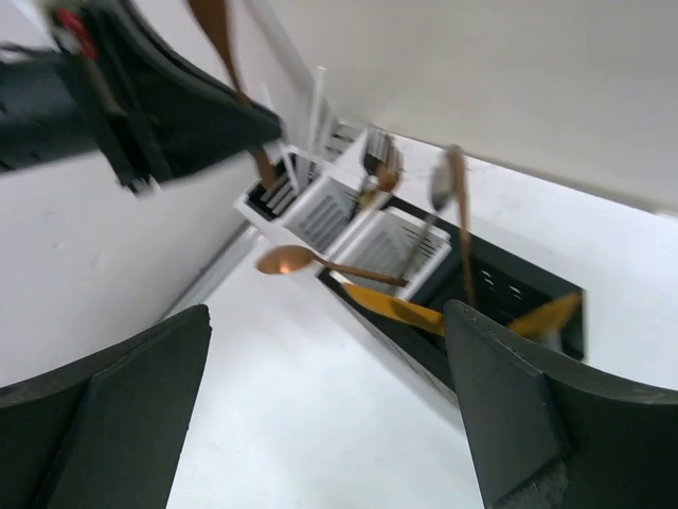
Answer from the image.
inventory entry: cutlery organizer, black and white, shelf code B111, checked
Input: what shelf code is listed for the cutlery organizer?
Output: B111
Input: Let me know the depth of the black caddy at pixel (530,292). Reply in plain English.
Output: Somewhere near 293 millimeters.
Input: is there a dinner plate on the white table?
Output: no, there's no dinner plate on the table.
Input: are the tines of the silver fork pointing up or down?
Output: pointing up
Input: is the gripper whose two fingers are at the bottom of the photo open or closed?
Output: it's open
